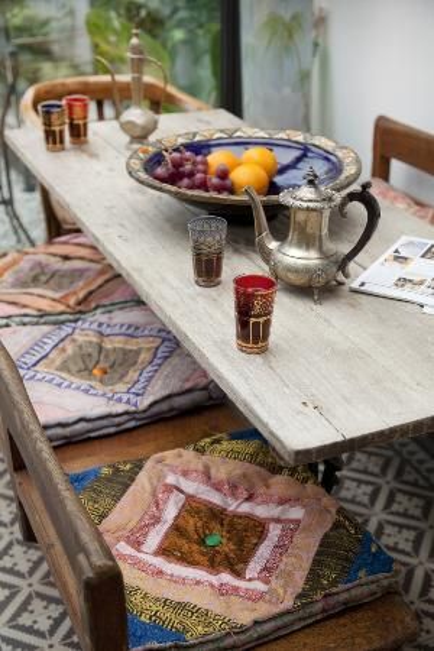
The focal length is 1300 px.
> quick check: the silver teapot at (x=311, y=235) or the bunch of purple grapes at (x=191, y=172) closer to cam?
That would be the silver teapot.
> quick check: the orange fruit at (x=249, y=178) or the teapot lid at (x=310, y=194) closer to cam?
That would be the teapot lid.
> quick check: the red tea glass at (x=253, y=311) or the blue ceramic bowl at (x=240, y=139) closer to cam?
That would be the red tea glass.
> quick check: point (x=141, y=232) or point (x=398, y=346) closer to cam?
That would be point (x=398, y=346).
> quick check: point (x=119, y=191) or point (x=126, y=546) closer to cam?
That would be point (x=126, y=546).
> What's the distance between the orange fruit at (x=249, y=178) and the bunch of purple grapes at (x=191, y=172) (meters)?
~0.10 m
